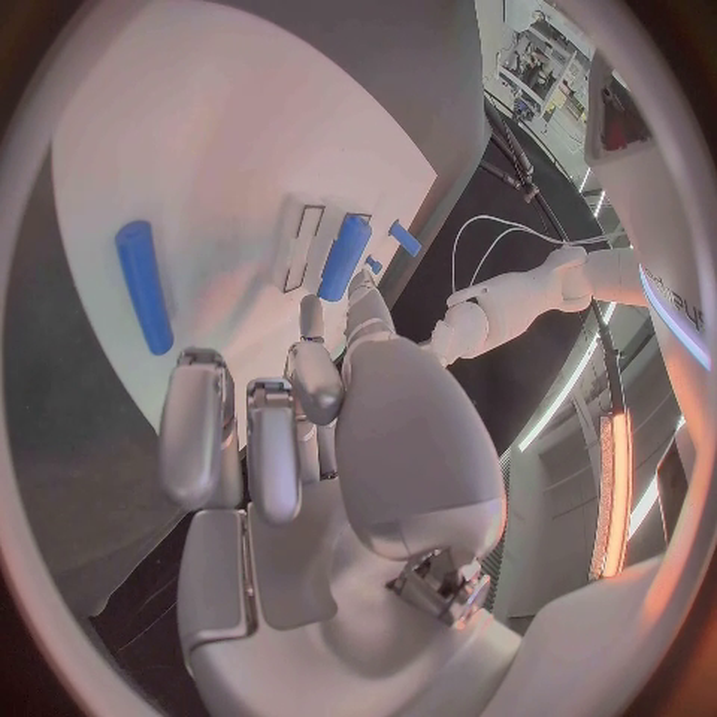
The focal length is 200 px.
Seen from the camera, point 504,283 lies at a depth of 32.1 centimeters.
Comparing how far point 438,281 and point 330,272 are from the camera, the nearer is point 330,272.
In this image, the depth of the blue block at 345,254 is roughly 14.7 centimeters.
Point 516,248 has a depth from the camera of 50.9 centimeters.
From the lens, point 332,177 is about 11.5 centimeters away.
